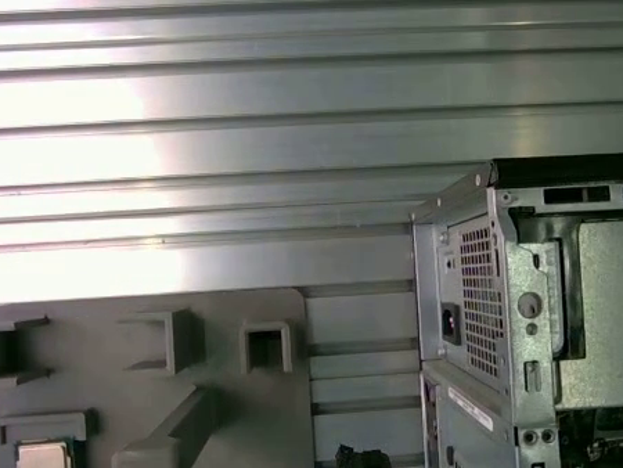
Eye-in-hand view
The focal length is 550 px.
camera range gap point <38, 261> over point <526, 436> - 176 mm
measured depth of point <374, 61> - 387 mm
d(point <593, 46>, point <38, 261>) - 416 mm
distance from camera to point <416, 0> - 391 mm
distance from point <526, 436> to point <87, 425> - 275 mm
